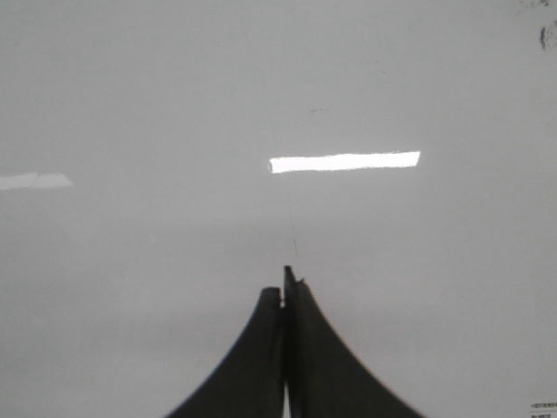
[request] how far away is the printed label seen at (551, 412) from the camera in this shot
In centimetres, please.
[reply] 29.4
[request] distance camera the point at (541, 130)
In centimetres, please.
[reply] 30.3
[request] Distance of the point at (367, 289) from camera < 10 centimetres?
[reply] no
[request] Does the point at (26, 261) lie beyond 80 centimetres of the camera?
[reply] no
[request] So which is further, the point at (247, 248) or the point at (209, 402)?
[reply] point at (247, 248)
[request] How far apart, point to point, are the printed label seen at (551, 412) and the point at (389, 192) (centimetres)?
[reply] 17.4
